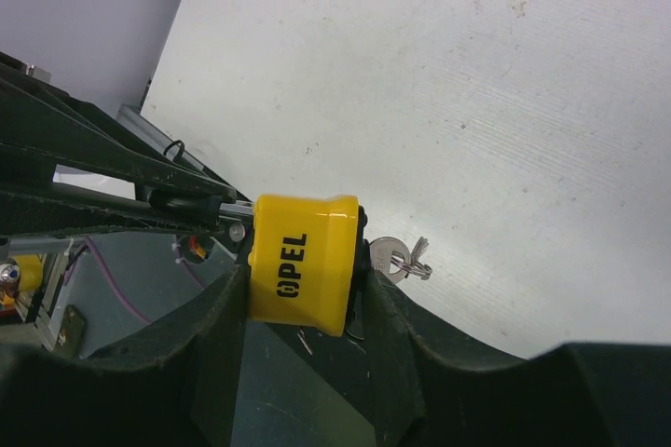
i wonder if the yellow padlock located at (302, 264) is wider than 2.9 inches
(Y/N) N.
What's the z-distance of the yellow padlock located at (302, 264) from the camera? Approx. 5.2 inches.
